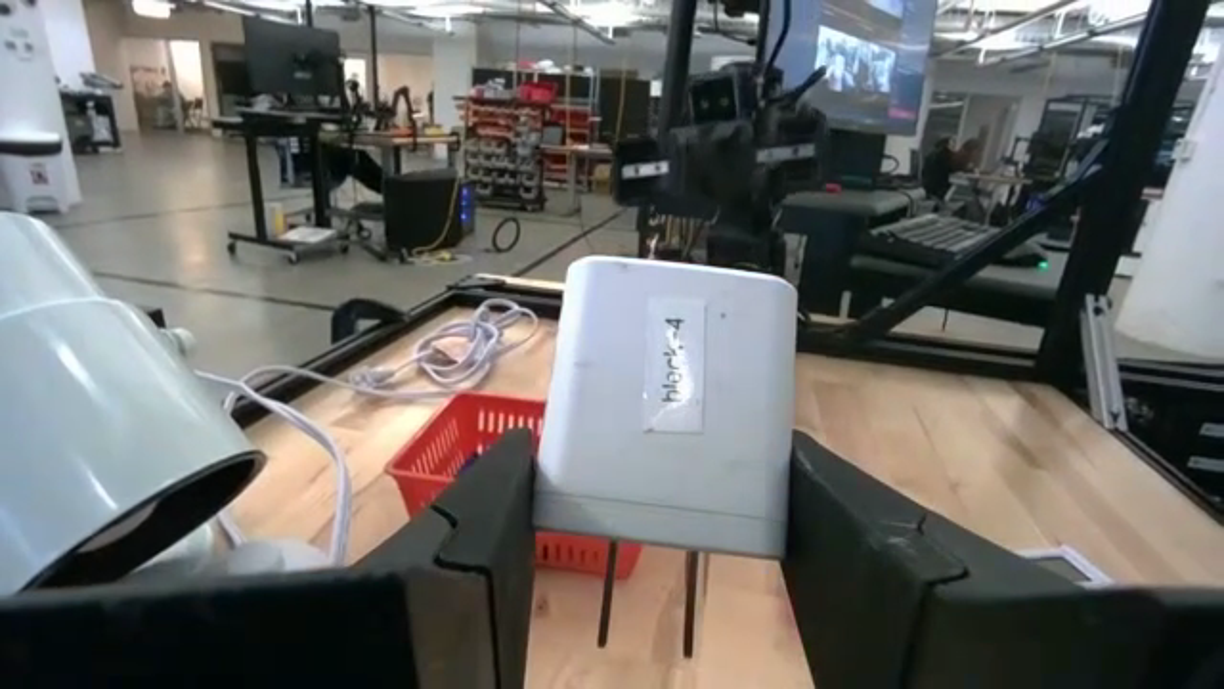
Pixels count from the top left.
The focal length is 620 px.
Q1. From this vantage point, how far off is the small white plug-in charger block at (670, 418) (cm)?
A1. about 9.0 cm

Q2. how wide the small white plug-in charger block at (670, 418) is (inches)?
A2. about 1.4 in

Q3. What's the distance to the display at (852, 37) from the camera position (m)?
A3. about 1.124 m

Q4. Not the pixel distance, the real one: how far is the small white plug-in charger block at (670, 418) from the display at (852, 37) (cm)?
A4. about 125.9 cm

